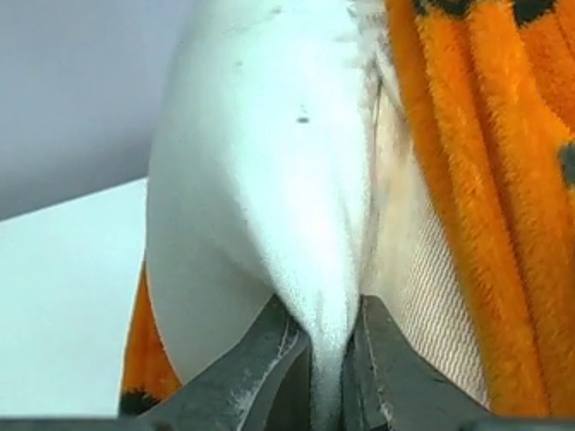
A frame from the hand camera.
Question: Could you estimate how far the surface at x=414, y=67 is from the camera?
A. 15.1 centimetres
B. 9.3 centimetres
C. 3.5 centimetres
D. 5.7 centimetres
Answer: A

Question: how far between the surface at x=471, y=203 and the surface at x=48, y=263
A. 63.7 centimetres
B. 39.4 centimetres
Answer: A

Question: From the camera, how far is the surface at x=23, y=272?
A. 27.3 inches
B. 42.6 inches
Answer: A

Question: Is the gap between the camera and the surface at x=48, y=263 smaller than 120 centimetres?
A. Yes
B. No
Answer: A

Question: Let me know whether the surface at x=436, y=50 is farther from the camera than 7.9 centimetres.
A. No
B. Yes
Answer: B

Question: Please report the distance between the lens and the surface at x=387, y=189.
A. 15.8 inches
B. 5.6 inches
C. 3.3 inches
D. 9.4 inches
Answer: B

